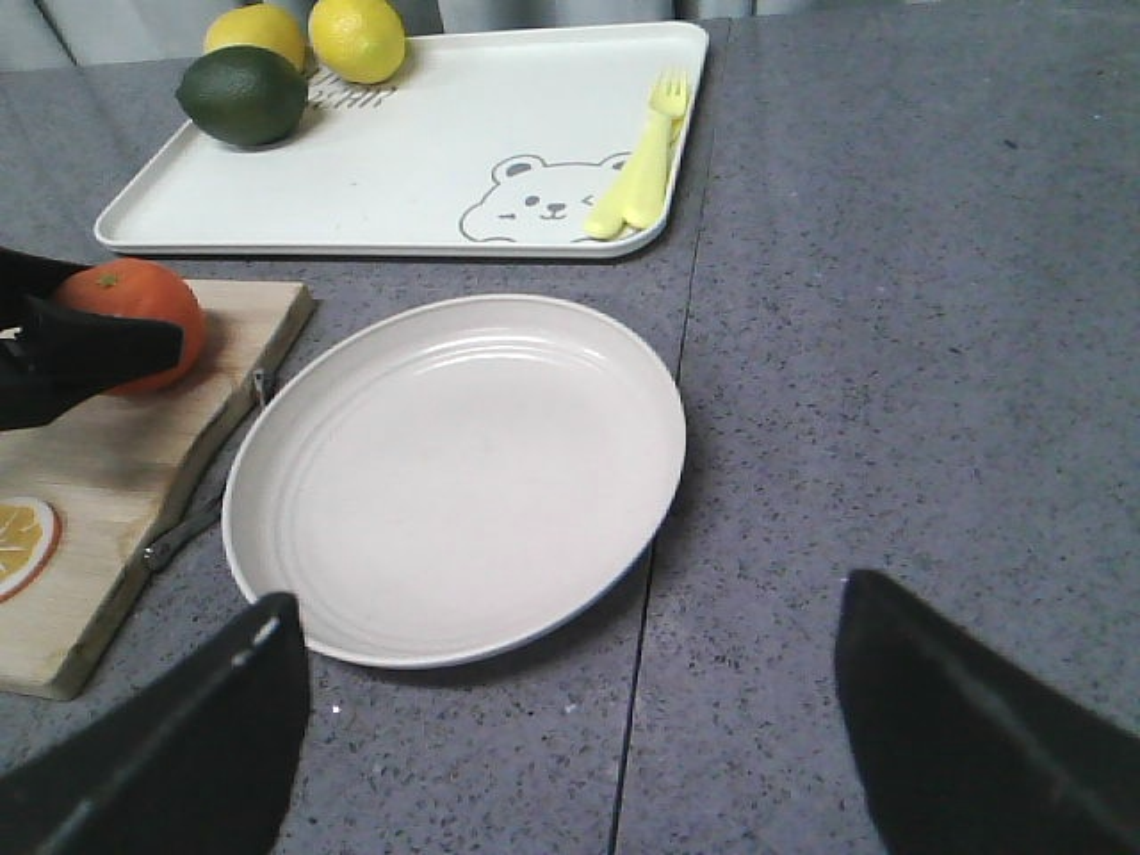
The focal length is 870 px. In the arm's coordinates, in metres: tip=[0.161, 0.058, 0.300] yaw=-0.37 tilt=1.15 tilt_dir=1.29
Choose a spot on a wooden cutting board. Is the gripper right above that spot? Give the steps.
Wooden cutting board: pixel (116, 464)
Going straight down, the gripper lands: below the image
Error right in the image ~ -0.254 m
Error up in the image ~ 0.215 m
Image right, in the arm's axes = (cos(yaw), sin(yaw)) = (cos(-0.37), sin(-0.37)) = (0.932, -0.362)
Image up, in the arm's axes = (-sin(yaw), cos(yaw)) = (0.362, 0.932)
Move = error right * image right + error up * image up = -0.254 * (0.932, -0.362) + 0.215 * (0.362, 0.932) = (-0.159, 0.292) m
New position = tip + move = (0.161, 0.058) + (-0.159, 0.292) = (0.002, 0.350) m
Distance to move = sqrt((-0.159)**2 + 0.292**2) = 0.332 m
Lined up (within 0.02 m)? 0.332 >= 0.02, so no
